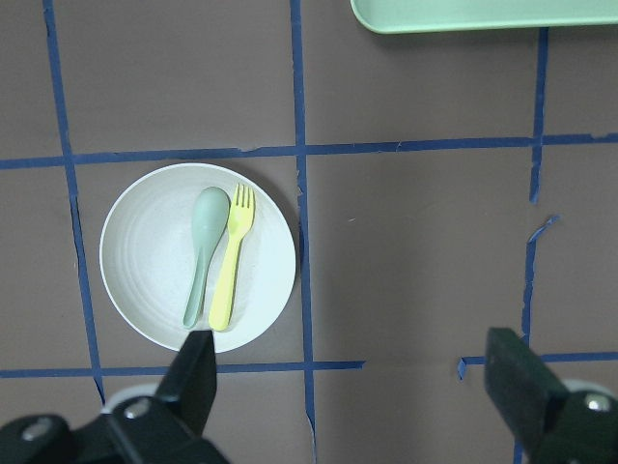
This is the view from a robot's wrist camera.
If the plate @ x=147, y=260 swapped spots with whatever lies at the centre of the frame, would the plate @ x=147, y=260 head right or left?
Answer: right
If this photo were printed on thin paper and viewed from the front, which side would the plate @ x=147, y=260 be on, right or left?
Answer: left
